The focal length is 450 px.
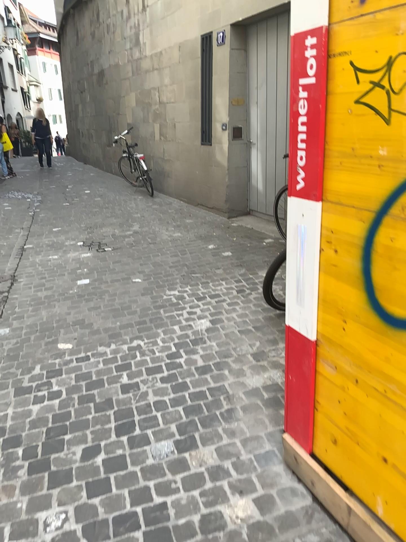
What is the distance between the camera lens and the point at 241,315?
3266mm

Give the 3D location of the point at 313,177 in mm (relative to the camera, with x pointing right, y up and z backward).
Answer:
(351, 276, -1424)

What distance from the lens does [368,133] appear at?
48.0 inches

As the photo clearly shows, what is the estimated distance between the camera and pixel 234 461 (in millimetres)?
1937

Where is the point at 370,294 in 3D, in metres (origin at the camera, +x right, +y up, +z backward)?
(0.49, -0.09, -1.32)

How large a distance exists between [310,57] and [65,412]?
2.01 meters

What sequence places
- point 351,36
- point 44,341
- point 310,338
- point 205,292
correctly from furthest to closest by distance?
1. point 205,292
2. point 44,341
3. point 310,338
4. point 351,36

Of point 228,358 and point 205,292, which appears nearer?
point 228,358

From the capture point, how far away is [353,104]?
49.1 inches

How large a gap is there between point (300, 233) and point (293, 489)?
1030 millimetres

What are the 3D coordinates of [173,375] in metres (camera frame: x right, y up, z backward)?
(-0.17, -0.63, -2.60)

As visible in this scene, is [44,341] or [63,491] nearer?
[63,491]

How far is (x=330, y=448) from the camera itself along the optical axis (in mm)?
1646

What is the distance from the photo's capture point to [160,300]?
362 cm

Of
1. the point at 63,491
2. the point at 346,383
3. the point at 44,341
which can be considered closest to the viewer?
the point at 346,383

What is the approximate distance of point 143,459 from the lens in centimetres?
199

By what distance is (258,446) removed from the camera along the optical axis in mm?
2012

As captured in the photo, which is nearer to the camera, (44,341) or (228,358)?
(228,358)

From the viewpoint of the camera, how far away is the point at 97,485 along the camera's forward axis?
6.13ft

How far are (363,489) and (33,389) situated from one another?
1.85 meters

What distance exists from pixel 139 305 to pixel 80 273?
111 cm

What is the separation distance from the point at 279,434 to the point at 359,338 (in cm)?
89

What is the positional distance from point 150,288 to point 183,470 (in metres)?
2.14
